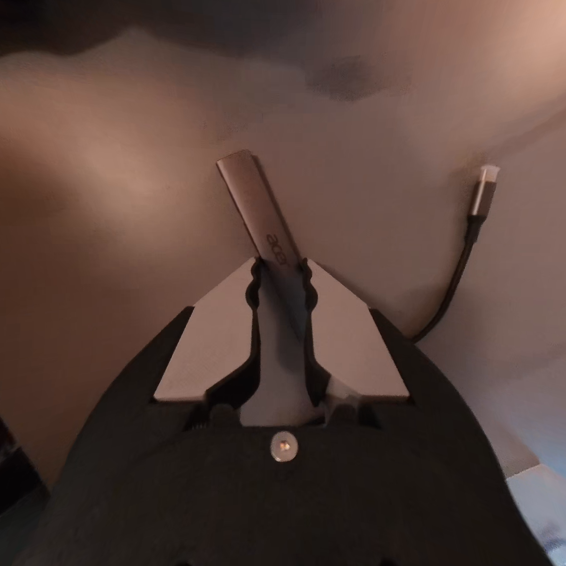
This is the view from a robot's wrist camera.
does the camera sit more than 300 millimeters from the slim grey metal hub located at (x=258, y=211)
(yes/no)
no

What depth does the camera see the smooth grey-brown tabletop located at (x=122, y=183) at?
about 144 millimeters

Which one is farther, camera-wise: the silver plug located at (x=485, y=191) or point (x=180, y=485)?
the silver plug located at (x=485, y=191)

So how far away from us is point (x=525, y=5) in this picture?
about 135 millimeters

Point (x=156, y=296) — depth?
about 156 millimeters

